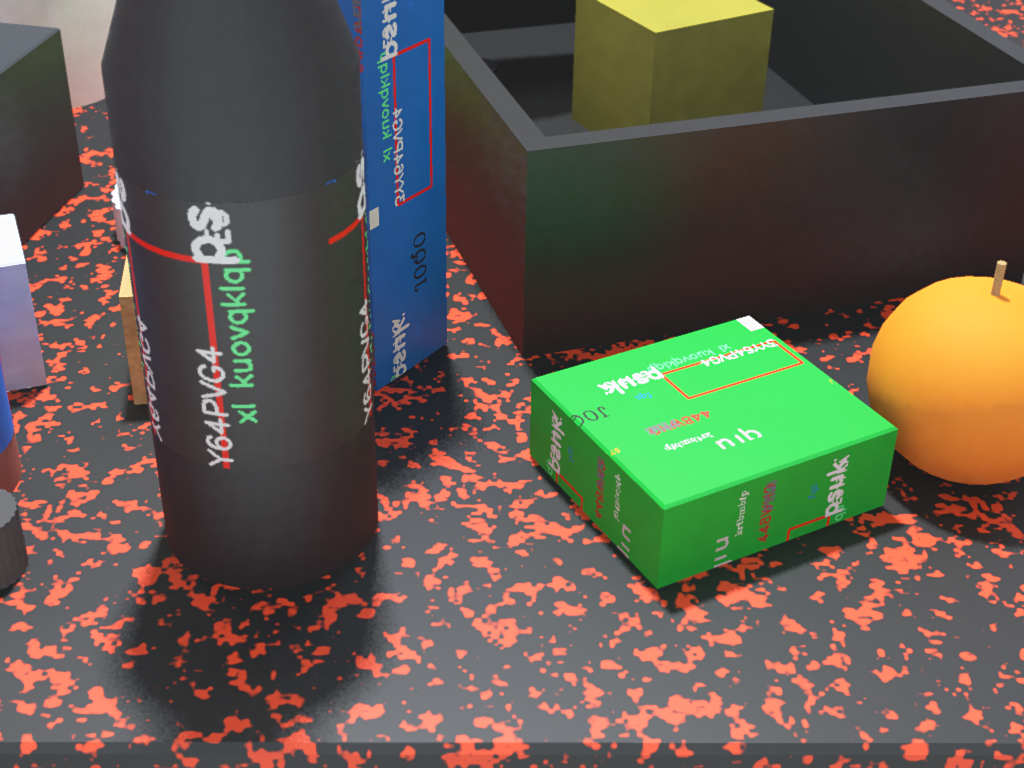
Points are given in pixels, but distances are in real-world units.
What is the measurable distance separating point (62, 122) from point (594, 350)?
232 mm

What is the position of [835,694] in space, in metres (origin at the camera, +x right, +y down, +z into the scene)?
(0.081, 0.077, 0.378)

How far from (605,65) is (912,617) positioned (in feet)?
1.012

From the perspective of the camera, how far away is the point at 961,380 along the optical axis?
1.372 ft

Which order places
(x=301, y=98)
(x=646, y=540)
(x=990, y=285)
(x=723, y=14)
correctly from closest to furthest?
(x=301, y=98)
(x=646, y=540)
(x=990, y=285)
(x=723, y=14)

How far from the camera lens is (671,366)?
1.479 ft

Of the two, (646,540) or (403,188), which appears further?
(403,188)

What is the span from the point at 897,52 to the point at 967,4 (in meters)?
0.228

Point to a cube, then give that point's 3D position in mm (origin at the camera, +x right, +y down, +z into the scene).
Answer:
(668, 60), at (62, -129, 604)

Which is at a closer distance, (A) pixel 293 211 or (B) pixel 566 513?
(A) pixel 293 211

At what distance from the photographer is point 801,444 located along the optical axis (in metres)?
0.418

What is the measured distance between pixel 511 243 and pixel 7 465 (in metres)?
0.173

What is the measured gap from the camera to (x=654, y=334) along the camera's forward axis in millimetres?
519

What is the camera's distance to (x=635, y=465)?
0.409 meters

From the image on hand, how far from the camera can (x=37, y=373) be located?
0.485 meters

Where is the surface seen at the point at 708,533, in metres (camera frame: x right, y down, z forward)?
(0.053, 0.040, 0.408)

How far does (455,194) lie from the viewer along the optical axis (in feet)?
1.837

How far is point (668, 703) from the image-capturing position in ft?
1.228
